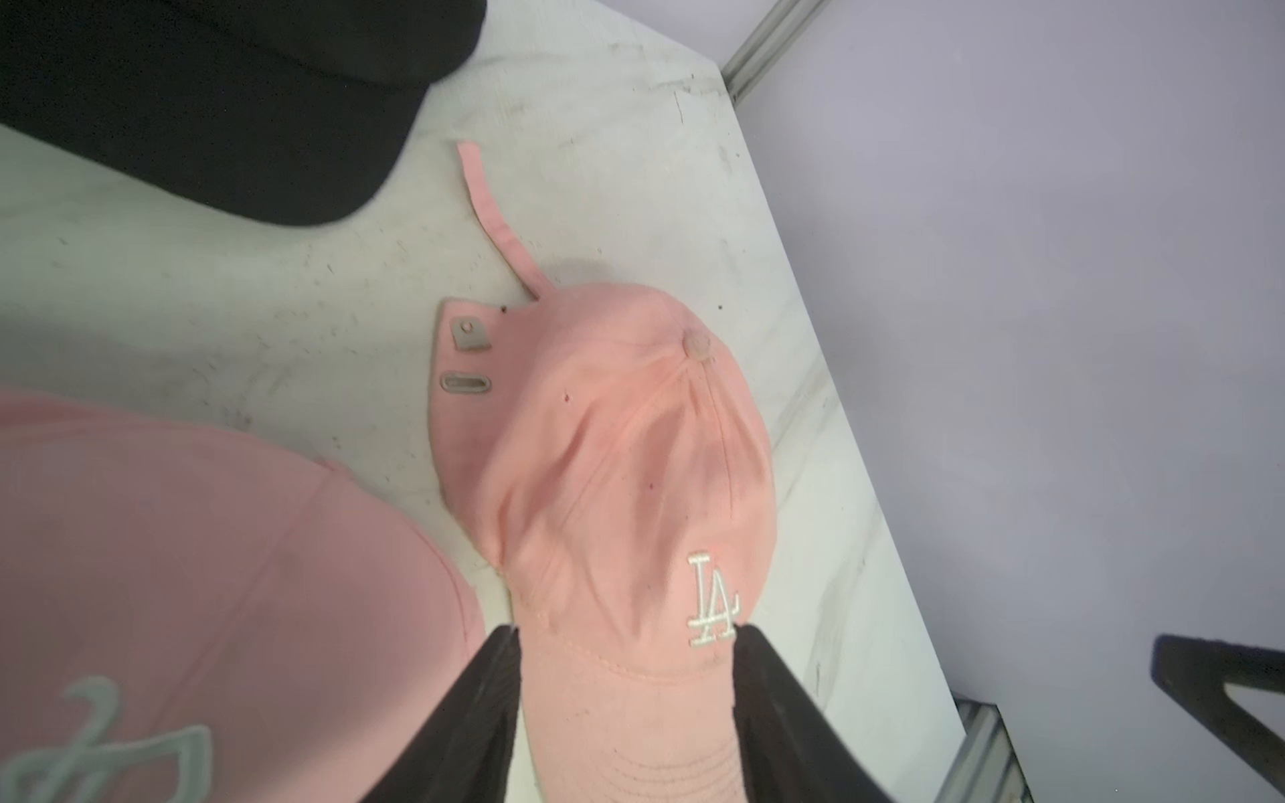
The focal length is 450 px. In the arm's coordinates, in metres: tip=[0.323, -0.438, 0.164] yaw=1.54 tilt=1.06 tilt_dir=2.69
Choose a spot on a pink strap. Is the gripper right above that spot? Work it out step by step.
Pink strap: at (502, 235)
Going straight down, the gripper lands at: (444, 639)
Gap right in the image ≈ -0.003 m
Gap up in the image ≈ 0.211 m
Image right, in the arm's axes = (cos(yaw), sin(yaw)) = (cos(1.54), sin(1.54)) = (0.031, 1.000)
Image up, in the arm's axes = (-sin(yaw), cos(yaw)) = (-1.000, 0.031)
Move = gap right * image right + gap up * image up = -0.003 * (0.031, 1.000) + 0.211 * (-1.000, 0.031) = (-0.211, 0.004) m
Target = tip + move = (0.323, -0.438) + (-0.211, 0.004) = (0.112, -0.434) m
Length of the move = sqrt((-0.211)^2 + 0.004^2) = 0.211 m
Lined up (within 0.02 m)? 0.211 >= 0.02, so no
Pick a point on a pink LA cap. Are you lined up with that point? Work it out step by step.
Pink LA cap: at (600, 433)
Going straight down, the gripper lands at: (444, 639)
Gap right in the image ≈ 0.042 m
Gap up in the image ≈ 0.082 m
Image right, in the arm's axes = (cos(yaw), sin(yaw)) = (cos(1.54), sin(1.54)) = (0.031, 1.000)
Image up, in the arm's axes = (-sin(yaw), cos(yaw)) = (-1.000, 0.031)
Move = gap right * image right + gap up * image up = 0.042 * (0.031, 1.000) + 0.082 * (-1.000, 0.031) = (-0.081, 0.045) m
Target = tip + move = (0.323, -0.438) + (-0.081, 0.045) = (0.242, -0.393) m
Length of the move = sqrt((-0.081)^2 + 0.045^2) = 0.093 m
Lined up (within 0.02 m)? 0.093 >= 0.02, so no
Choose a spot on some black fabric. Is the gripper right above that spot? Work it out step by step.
Black fabric: at (274, 140)
Going straight down, the gripper lands at: (444, 639)
Gap right in the image ≈ -0.115 m
Gap up in the image ≈ 0.194 m
Image right, in the arm's axes = (cos(yaw), sin(yaw)) = (cos(1.54), sin(1.54)) = (0.031, 1.000)
Image up, in the arm's axes = (-sin(yaw), cos(yaw)) = (-1.000, 0.031)
Move = gap right * image right + gap up * image up = -0.115 * (0.031, 1.000) + 0.194 * (-1.000, 0.031) = (-0.198, -0.109) m
Target = tip + move = (0.323, -0.438) + (-0.198, -0.109) = (0.125, -0.547) m
Length of the move = sqrt((-0.198)^2 + (-0.109)^2) = 0.226 m
Lined up (within 0.02 m)? 0.226 >= 0.02, so no
